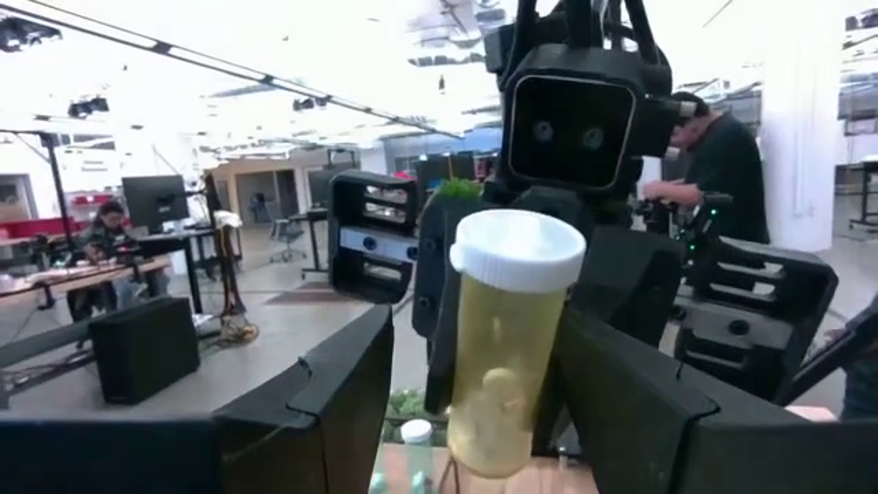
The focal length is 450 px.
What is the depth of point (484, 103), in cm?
520.3
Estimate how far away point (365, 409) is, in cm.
7.6
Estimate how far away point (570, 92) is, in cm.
15.3
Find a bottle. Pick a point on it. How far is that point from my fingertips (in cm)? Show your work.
Where the fingertips would meet: at (483, 328), depth ≈ 11.0 cm
Bottle: at (501, 358), depth ≈ 9.1 cm
Forward = object depth - fingertip depth = 9.1 - 11.0 = -1.9 cm
Right of the fingertips ≈ 0.2 cm
Down from the fingertips ≈ 0.3 cm
Total distance = √(forward² + right² + down²) = √((-1.9)² + 0.2² + 0.3²) = 1.9 cm
